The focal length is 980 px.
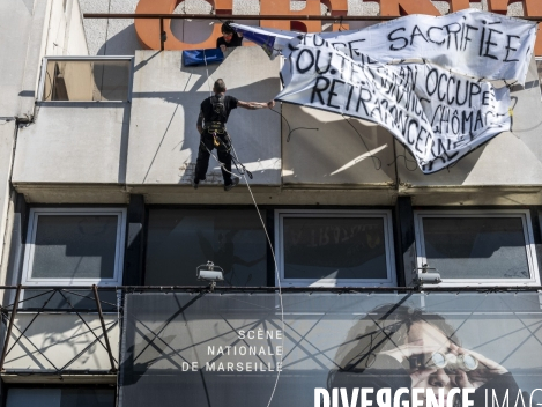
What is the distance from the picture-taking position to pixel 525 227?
15408 millimetres

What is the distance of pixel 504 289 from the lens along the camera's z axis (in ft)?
41.9

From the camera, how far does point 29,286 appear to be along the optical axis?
559 inches

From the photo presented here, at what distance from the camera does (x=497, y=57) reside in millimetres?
15180

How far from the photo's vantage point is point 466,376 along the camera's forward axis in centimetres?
1250

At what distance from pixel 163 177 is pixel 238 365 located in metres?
3.49

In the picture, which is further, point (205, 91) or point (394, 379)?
point (205, 91)

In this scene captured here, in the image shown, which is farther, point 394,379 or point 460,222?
point 460,222

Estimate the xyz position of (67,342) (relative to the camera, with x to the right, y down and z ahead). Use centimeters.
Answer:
(-288, 197, 1384)

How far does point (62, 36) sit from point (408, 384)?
870cm

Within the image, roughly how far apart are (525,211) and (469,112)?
6.40 ft

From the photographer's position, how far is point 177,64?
15439 mm

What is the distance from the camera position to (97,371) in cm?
1355

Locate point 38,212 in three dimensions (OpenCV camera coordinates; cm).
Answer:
(-361, 13, 1520)

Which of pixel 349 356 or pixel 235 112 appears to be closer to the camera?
pixel 349 356

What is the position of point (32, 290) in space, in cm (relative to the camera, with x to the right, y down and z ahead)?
(-352, 129, 1444)

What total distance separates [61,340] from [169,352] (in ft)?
6.99

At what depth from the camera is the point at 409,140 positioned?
14.3 metres

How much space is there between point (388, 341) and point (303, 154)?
354 cm

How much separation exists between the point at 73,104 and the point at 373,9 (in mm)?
7353

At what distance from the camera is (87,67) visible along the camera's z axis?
15.6m
